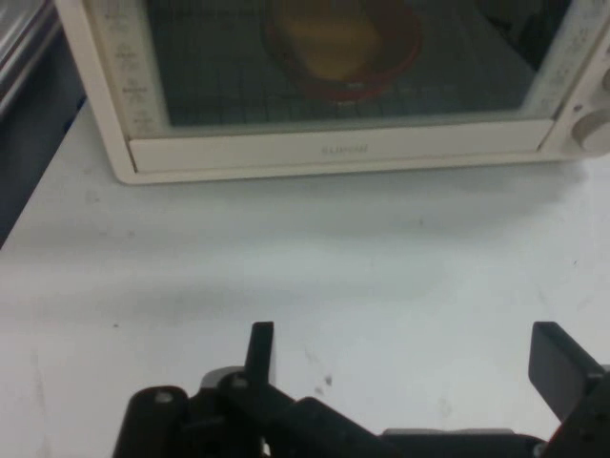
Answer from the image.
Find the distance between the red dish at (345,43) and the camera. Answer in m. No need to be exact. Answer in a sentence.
The red dish at (345,43) sits 0.50 m from the camera.
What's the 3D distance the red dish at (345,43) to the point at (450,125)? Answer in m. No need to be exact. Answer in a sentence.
The Euclidean distance from the red dish at (345,43) to the point at (450,125) measures 0.12 m.
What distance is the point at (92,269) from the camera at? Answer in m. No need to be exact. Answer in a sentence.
As far as I can tell, the point at (92,269) is 0.52 m from the camera.
